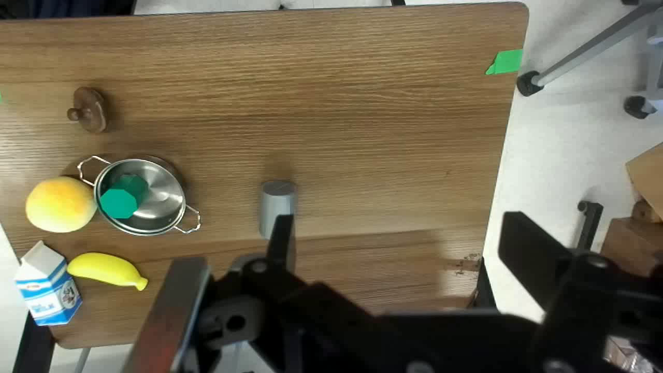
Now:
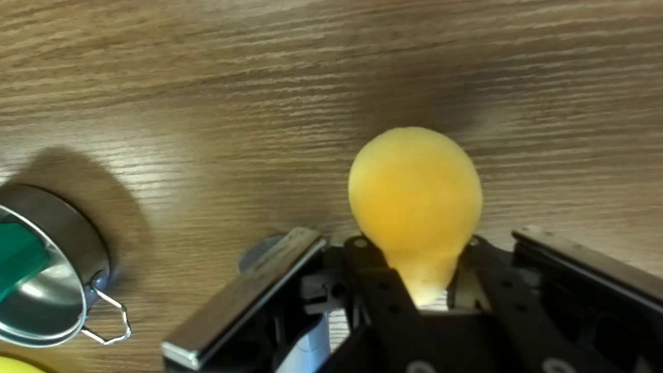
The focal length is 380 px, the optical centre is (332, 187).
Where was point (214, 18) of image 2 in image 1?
[259, 93]
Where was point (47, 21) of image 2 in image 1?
[183, 86]
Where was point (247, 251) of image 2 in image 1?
[258, 187]
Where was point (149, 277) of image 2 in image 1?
[204, 202]
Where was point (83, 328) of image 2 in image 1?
[175, 225]
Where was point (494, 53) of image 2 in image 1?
[358, 115]
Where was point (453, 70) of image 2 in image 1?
[345, 119]
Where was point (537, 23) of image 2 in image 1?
[371, 107]
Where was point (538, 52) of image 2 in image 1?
[371, 116]
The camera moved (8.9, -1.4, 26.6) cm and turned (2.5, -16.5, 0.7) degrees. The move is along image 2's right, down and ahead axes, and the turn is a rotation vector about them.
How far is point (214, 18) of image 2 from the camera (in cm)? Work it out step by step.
Match in image 1: (259, 93)
Lens distortion: small
With the camera's turn undone = (259, 93) rotated by (-2.5, 16.5, -0.7) degrees = (369, 112)
Disparity in x = 369 - 214 = 155 px
Pixels from centre = 369 - 332 = 37 px
Depth = (focal length * move right - pixels from centre * move ahead) / disparity = (380 * 8.9 - 37 * 26.6) / 155 = (3382 - 984.2) / 155 = 2397.8 / 155 = 15.5 cm
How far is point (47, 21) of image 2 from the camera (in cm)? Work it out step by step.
Match in image 1: (183, 86)
Lens distortion: small
With the camera's turn undone = (183, 86) rotated by (-2.5, 16.5, -0.7) degrees = (299, 111)
Disparity in x = 299 - 47 = 252 px
Pixels from centre = 299 - 332 = -33 px
Depth = (focal length * move right - pixels from centre * move ahead) / disparity = (380 * 8.9 - (-33) * 26.6) / 252 = (3382 - (-877.8)) / 252 = 4259.8 / 252 = 16.9 cm
